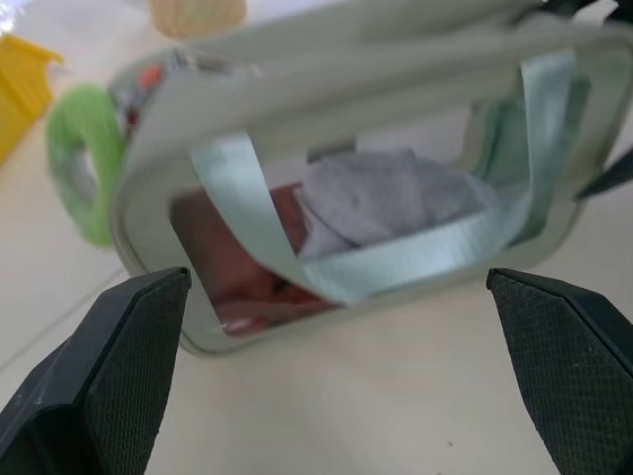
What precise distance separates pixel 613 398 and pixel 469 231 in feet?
0.553

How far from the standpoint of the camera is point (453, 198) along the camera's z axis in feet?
0.778

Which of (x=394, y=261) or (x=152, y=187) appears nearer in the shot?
(x=152, y=187)

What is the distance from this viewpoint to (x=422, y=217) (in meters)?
0.235

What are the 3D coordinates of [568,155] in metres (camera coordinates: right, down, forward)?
(0.118, -0.039, 0.214)

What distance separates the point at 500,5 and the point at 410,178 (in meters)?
0.090

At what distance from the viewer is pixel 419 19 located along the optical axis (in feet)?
0.688

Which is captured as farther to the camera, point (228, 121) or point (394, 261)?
point (394, 261)

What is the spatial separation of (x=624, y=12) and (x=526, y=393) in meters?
0.226

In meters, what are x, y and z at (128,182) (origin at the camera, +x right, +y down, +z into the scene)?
(-0.069, -0.020, 0.161)

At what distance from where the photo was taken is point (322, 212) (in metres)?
0.238

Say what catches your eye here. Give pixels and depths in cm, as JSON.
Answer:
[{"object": "lime-green plush keychain", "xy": [80, 161], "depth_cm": 19.8}]

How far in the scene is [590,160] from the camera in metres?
0.222

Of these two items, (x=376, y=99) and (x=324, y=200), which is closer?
(x=376, y=99)

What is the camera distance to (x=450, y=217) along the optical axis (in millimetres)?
232

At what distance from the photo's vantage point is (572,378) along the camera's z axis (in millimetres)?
73

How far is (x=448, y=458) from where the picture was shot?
0.225m

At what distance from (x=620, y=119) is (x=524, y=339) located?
0.563 ft
